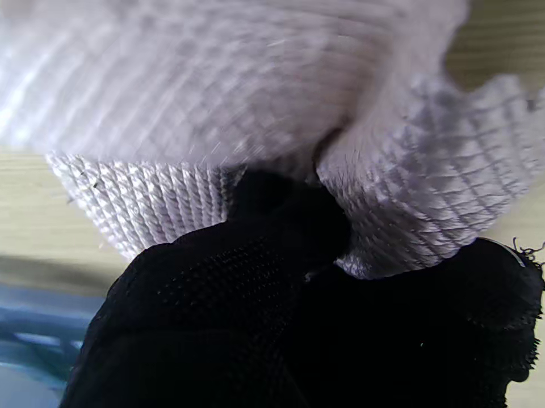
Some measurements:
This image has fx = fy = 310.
<question>Distance from camera to pixel [13, 185]: does it exceed 0.1m?</question>
<answer>Yes</answer>
<question>Could you check which is nearer to the camera, pixel [93, 276] or pixel [72, 241]?</question>
<answer>Pixel [72, 241]</answer>
<question>What's the straight distance from pixel [23, 226] over to pixel [93, 276]?</question>
<answer>Approximately 0.047m</answer>
